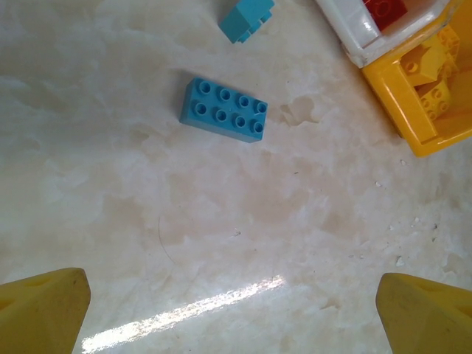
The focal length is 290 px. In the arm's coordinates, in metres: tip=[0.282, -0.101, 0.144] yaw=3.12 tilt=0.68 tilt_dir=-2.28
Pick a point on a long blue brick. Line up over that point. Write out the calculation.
Long blue brick: pixel (223, 110)
Where the gripper would land: (149, 234)
Error right in the picture ≈ 0.047 m
Error up in the picture ≈ 0.091 m
Picture right, in the arm's axes = (cos(yaw), sin(yaw)) = (cos(3.12), sin(3.12)) = (-1.000, 0.022)
Picture up, in the arm's axes = (-sin(yaw), cos(yaw)) = (-0.022, -1.000)
Move = error right · picture right + error up · picture up = 0.047 · (-1.000, 0.022) + 0.091 · (-0.022, -1.000) = (-0.049, -0.090) m
Target = tip + move = (0.282, -0.101) + (-0.049, -0.090) = (0.233, -0.191) m
Distance to move = √((-0.049)² + (-0.090)²) = 0.102 m
Lined up already (within 0.02 m)? 0.102 ≥ 0.02, so no
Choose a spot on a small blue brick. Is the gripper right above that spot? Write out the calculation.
Small blue brick: pixel (247, 16)
Where the gripper would land: (149, 234)
Error right in the picture ≈ 0.061 m
Error up in the picture ≈ 0.162 m
Picture right, in the arm's axes = (cos(yaw), sin(yaw)) = (cos(3.12), sin(3.12)) = (-1.000, 0.022)
Picture up, in the arm's axes = (-sin(yaw), cos(yaw)) = (-0.022, -1.000)
Move = error right · picture right + error up · picture up = 0.061 · (-1.000, 0.022) + 0.162 · (-0.022, -1.000) = (-0.065, -0.161) m
Target = tip + move = (0.282, -0.101) + (-0.065, -0.161) = (0.217, -0.262) m
Distance to move = √((-0.065)² + (-0.161)²) = 0.174 m
Lined up (within 0.02 m)? 0.174 ≥ 0.02, so no
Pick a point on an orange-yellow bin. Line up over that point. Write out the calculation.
Orange-yellow bin: pixel (402, 110)
Where the gripper would land: (149, 234)
Error right in the picture ≈ 0.237 m
Error up in the picture ≈ 0.114 m
Picture right, in the arm's axes = (cos(yaw), sin(yaw)) = (cos(3.12), sin(3.12)) = (-1.000, 0.022)
Picture up, in the arm's axes = (-sin(yaw), cos(yaw)) = (-0.022, -1.000)
Move = error right · picture right + error up · picture up = 0.237 · (-1.000, 0.022) + 0.114 · (-0.022, -1.000) = (-0.240, -0.109) m
Target = tip + move = (0.282, -0.101) + (-0.240, -0.109) = (0.042, -0.210) m
Distance to move = √((-0.240)² + (-0.109)²) = 0.264 m
Lined up already (within 0.02 m)? 0.264 ≥ 0.02, so no
